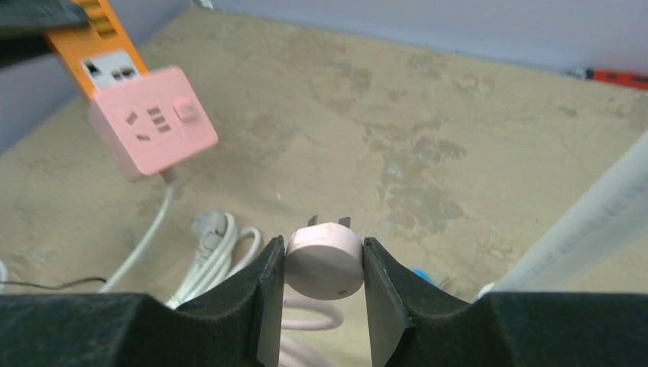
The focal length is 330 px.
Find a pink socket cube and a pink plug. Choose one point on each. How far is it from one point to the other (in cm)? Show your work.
Pink socket cube: at (149, 120), depth ≈ 21.2 cm
Pink plug: at (325, 267), depth ≈ 14.3 cm
Difference across the image ≈ 13.8 cm
Depth difference = 21.2 - 14.3 = 6.9 cm
Distance = sqrt(difference across the image^2 + depth difference^2) = sqrt(13.8^2 + 6.9^2) = 15.4 cm
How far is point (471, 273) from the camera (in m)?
0.313
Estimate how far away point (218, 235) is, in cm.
33.7
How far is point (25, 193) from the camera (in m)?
0.430
